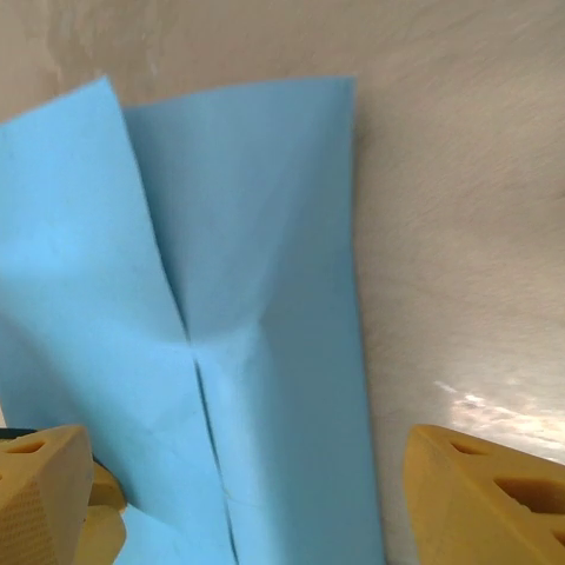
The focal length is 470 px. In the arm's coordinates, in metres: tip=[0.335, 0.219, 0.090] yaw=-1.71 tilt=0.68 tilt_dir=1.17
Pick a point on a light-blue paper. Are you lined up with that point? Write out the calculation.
Light-blue paper: pixel (154, 253)
Going straight down, the gripper lands at: (398, 325)
Error right in the picture ≈ -0.029 m
Error up in the picture ≈ 0.034 m
Picture right, in the arm's axes = (cos(yaw), sin(yaw)) = (cos(-1.71), sin(-1.71)) = (-0.139, -0.990)
Picture up, in the arm's axes = (-sin(yaw), cos(yaw)) = (0.990, -0.139)
Move = error right × picture right + error up × picture up = -0.029 × (-0.139, -0.990) + 0.034 × (0.990, -0.139) = (0.038, 0.024) m
Goal = tip + move = (0.335, 0.219) + (0.038, 0.024) = (0.373, 0.243) m
Distance to move = √(0.038² + 0.024²) = 0.045 m
Lined up (within 0.02 m)? 0.045 ≥ 0.02, so no
